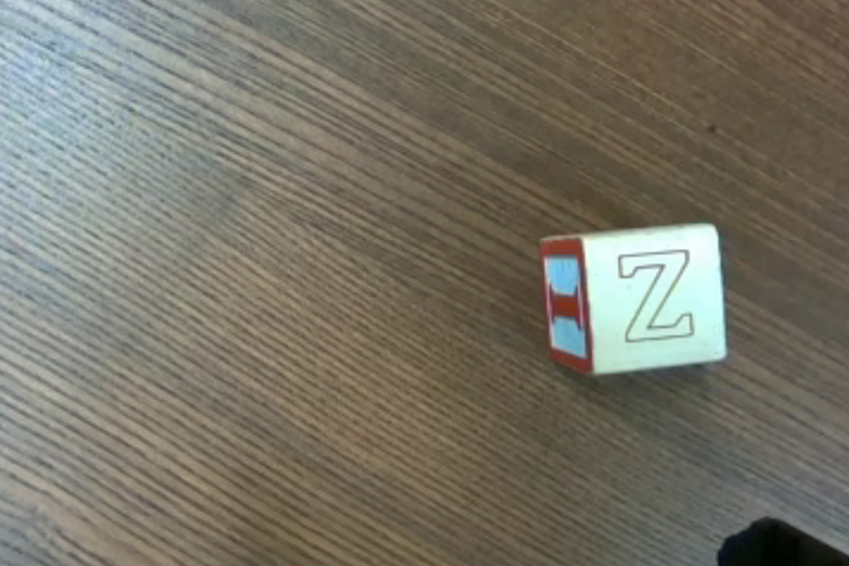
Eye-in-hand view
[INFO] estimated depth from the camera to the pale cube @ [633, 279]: 16cm
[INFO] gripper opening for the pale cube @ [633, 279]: 4cm
